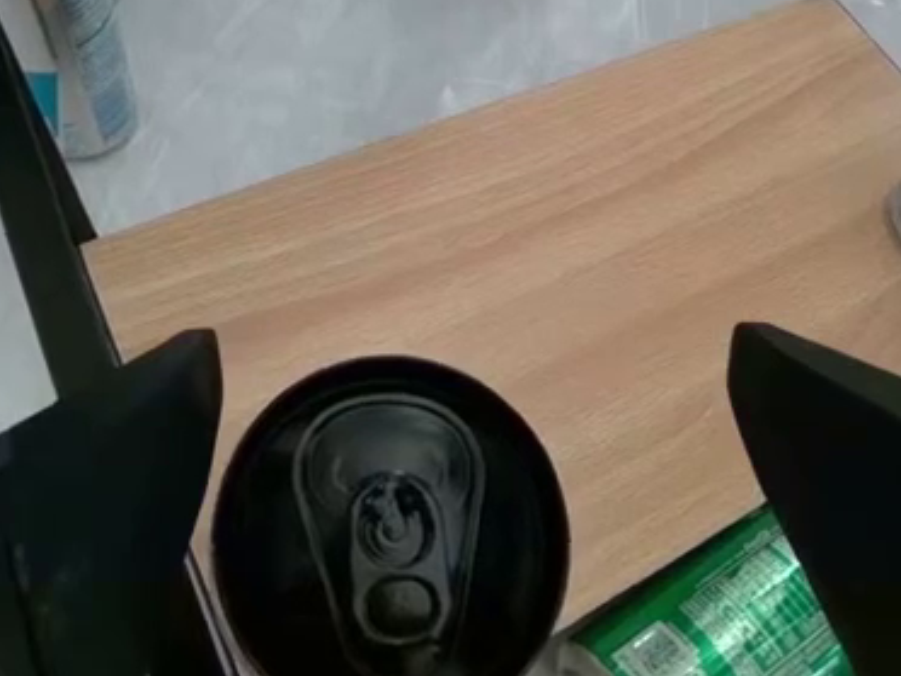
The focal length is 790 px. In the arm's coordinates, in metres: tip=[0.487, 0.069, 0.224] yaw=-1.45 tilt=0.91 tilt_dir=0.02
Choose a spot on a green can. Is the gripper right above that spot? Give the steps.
Green can: at (722, 621)
Spot straight below the gripper: (453, 413)
Error right in the picture ≈ 0.122 m
Error up in the picture ≈ -0.014 m
Picture right, in the arm's axes = (cos(yaw), sin(yaw)) = (cos(-1.45), sin(-1.45)) = (0.121, -0.993)
Picture up, in the arm's axes = (-sin(yaw), cos(yaw)) = (0.993, 0.121)
Move = error right · picture right + error up · picture up = 0.122 · (0.121, -0.993) + (-0.014) · (0.993, 0.121) = (0.001, -0.123) m
Target = tip + move = (0.487, 0.069) + (0.001, -0.123) = (0.488, -0.054) m
Distance to move = √(0.001² + (-0.123)²) = 0.123 m
Lined up (within 0.02 m)? 0.123 ≥ 0.02, so no
